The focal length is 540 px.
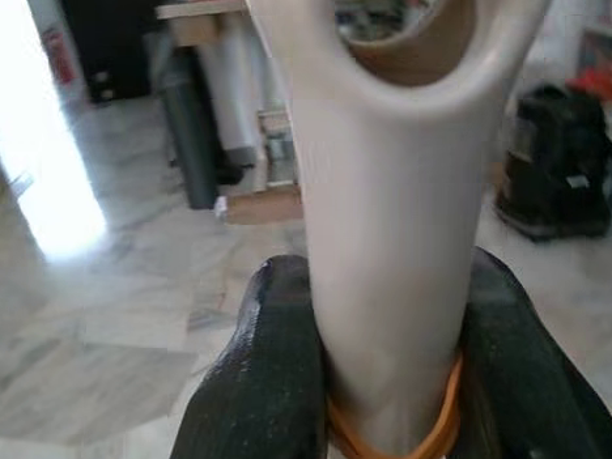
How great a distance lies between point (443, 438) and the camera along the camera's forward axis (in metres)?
0.074

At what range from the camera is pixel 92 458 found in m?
1.032

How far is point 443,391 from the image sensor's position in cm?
7.2

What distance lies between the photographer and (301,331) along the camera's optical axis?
0.069 m

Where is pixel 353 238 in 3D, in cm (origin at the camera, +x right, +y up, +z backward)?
(0.5, -0.1, -5.9)

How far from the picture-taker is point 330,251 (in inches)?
2.43

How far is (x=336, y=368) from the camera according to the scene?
0.070 m

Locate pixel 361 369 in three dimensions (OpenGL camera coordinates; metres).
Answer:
(0.007, -0.018, -0.068)

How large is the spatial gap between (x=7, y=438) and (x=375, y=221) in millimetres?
1284

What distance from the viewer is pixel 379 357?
6.6cm

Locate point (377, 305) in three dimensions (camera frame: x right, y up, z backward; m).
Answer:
(0.008, -0.009, -0.062)

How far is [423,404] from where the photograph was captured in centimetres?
7.1

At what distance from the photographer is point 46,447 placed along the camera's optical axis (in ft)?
3.510
